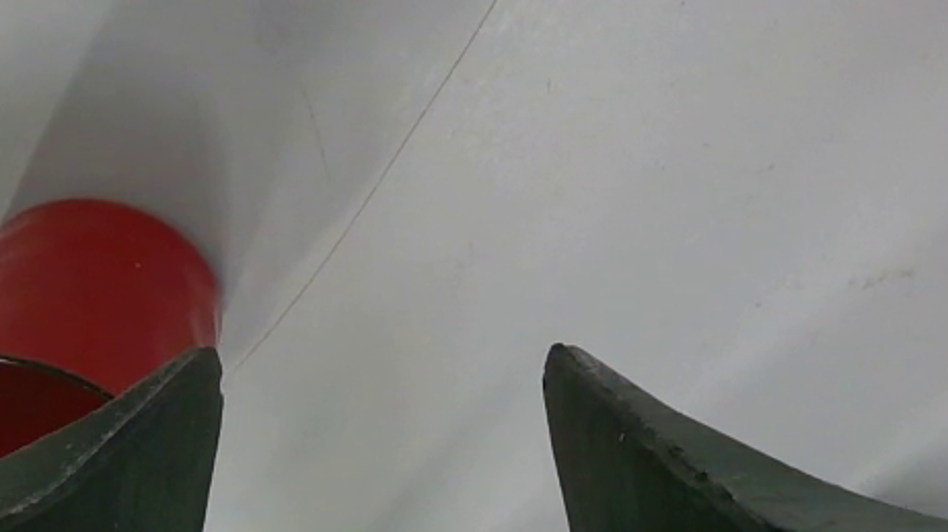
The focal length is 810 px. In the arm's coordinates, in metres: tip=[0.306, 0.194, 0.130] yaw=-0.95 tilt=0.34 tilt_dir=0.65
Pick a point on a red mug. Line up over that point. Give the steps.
Red mug: at (52, 300)
Going straight down, the gripper lands at: (389, 124)
Offset right in the image: about -0.088 m
Offset up in the image: about -0.023 m
Image right, in the arm's axes = (cos(yaw), sin(yaw)) = (cos(-0.95), sin(-0.95)) = (0.582, -0.813)
Image up, in the arm's axes = (-sin(yaw), cos(yaw)) = (0.813, 0.582)
Move = offset right * image right + offset up * image up = -0.088 * (0.582, -0.813) + (-0.023) * (0.813, 0.582) = (-0.070, 0.058) m
Target = tip + move = (0.306, 0.194) + (-0.070, 0.058) = (0.236, 0.252) m
Length of the move = sqrt((-0.070)^2 + 0.058^2) = 0.091 m
Lined up before moving (within 0.02 m)? 0.091 >= 0.02, so no
